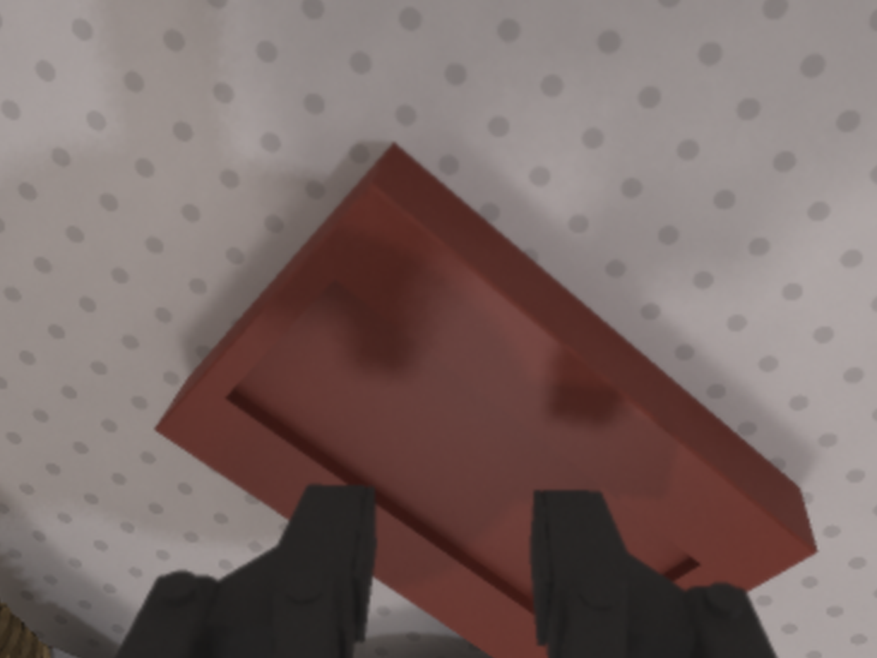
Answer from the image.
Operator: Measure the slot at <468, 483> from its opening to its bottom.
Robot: 0.3 centimeters.
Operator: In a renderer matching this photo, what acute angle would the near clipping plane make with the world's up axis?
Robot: 56°.
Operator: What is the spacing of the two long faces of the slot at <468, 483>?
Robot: 3.2 centimeters.
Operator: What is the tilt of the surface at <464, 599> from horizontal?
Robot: 0°.
